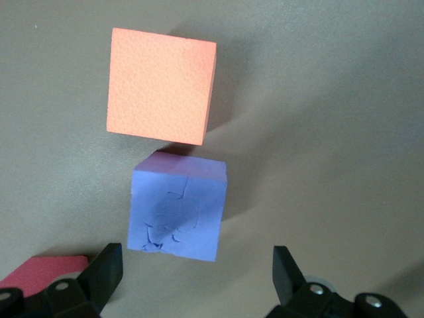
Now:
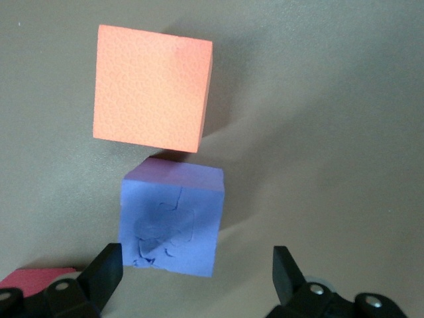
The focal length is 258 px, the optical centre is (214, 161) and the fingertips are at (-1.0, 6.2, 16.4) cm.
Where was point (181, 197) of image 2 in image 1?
[187, 186]
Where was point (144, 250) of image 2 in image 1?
[153, 235]
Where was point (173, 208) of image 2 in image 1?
[179, 197]
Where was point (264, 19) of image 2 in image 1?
[265, 21]
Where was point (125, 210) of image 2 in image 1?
[135, 198]
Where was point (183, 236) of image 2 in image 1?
[188, 223]
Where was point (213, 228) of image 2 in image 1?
[217, 215]
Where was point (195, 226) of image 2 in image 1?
[200, 214]
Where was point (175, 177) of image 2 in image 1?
[181, 169]
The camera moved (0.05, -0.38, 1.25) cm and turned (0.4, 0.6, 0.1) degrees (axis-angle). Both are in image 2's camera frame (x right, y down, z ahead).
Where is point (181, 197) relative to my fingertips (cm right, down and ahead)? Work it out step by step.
Match in image 1: (187, 186)
Lens distortion: small
Corrected for the turn = (187, 186) rotated by (-0.4, -0.6, -0.1) degrees = (184, 188)
Parallax in y = 188 - 197 = -9 px, too small to triangulate
Depth by eye ~ 15.3 cm
Right of the camera = (x - centre x) * depth / focal length = (181 - 214) * 15.3 / 258 = -2.0 cm
Down from the camera = (y - centre y) * depth / focal length = (197 - 161) * 15.3 / 258 = 2.1 cm
Offset = (right, down, depth) - fingertips = (-2.0, 2.1, 15.3) - (-1.0, 6.2, 16.4) = (-1.0, -4.1, -1.1) cm
Would the fingertips close on that exact spot? no
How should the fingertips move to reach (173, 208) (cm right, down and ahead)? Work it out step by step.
Match in image 1: (179, 197)
Lens distortion: small
Corrected for the turn = (179, 197) rotated by (-0.4, -0.6, -0.1) degrees = (176, 199)
Parallax in y = 199 - 208 = -9 px, too small to triangulate
Depth by eye ~ 15.5 cm
Right of the camera = (x - centre x) * depth / focal length = (173 - 214) * 15.5 / 258 = -2.5 cm
Down from the camera = (y - centre y) * depth / focal length = (208 - 161) * 15.5 / 258 = 2.8 cm
Offset = (right, down, depth) - fingertips = (-2.5, 2.8, 15.5) - (-1.0, 6.2, 16.4) = (-1.5, -3.4, -0.9) cm
Would the fingertips close on that exact spot? no
